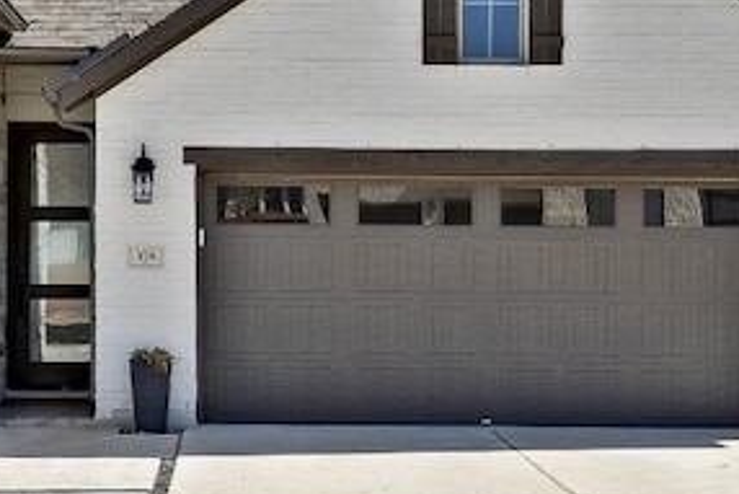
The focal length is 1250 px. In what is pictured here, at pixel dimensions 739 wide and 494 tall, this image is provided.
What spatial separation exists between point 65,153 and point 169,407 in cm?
305

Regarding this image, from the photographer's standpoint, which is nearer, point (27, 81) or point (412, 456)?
point (412, 456)

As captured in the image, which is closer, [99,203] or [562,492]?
[562,492]

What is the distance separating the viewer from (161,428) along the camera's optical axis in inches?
429

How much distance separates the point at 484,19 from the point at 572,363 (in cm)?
321

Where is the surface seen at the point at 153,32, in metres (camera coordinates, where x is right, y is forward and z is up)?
(-1.88, 10.73, 1.87)

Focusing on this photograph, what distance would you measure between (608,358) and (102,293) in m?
4.60

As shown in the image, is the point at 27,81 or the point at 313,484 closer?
the point at 313,484

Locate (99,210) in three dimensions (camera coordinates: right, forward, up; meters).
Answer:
(-2.40, 10.95, 0.32)

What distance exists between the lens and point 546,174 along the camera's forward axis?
1152cm

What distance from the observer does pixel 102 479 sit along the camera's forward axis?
9.08m

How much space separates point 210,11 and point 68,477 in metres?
4.21

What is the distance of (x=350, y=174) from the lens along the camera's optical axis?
11358 mm

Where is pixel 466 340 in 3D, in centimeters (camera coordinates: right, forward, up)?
(86, 1161, -83)

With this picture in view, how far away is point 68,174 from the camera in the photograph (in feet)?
40.9

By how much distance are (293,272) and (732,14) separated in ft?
14.9

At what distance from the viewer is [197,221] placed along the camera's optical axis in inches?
440

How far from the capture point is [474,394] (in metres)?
11.7

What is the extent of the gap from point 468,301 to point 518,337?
55 centimetres

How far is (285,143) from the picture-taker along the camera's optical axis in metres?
11.2

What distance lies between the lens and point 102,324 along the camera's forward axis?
36.0 ft
